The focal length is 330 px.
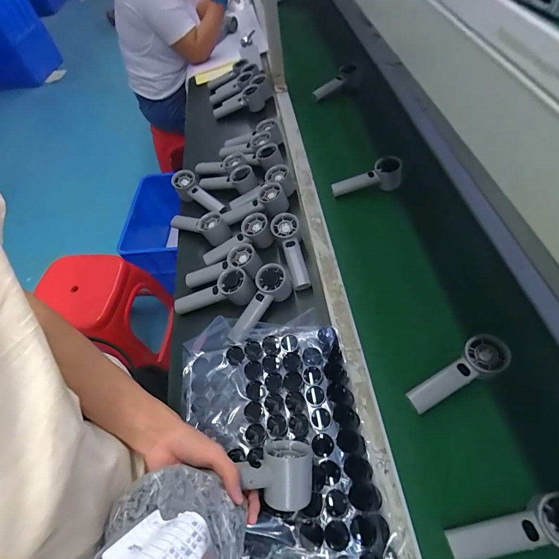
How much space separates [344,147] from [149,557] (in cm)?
113.0

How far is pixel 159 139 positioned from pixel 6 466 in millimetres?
1550

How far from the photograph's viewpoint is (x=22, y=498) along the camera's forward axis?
0.226m

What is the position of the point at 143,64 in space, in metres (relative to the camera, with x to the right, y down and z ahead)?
(-0.526, -0.831, 1.290)

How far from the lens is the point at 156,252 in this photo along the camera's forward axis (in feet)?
4.205

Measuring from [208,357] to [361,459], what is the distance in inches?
11.15

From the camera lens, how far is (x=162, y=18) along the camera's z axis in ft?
3.953

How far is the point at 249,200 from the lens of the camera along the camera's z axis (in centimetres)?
75.8

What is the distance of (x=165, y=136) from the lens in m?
1.498

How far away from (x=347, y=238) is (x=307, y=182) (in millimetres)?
167

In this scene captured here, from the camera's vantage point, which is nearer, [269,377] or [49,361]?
[49,361]

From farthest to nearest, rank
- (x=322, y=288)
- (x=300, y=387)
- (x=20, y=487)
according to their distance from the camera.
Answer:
1. (x=322, y=288)
2. (x=300, y=387)
3. (x=20, y=487)

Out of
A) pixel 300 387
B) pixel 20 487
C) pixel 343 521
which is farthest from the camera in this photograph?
pixel 300 387

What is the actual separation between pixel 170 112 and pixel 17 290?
4.415 ft

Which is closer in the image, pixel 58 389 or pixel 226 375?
pixel 58 389

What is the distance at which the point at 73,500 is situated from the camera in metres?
0.292

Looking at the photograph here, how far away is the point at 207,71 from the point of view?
3.969ft

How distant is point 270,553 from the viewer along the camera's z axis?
15.82 inches

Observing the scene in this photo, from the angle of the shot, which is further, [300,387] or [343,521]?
[300,387]

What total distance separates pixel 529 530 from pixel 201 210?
0.777 meters

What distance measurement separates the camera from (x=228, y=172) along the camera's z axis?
2.659 ft

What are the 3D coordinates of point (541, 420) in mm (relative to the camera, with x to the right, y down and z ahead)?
(388, 208, 494)

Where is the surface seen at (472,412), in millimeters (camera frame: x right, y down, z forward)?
(308, 212, 533)
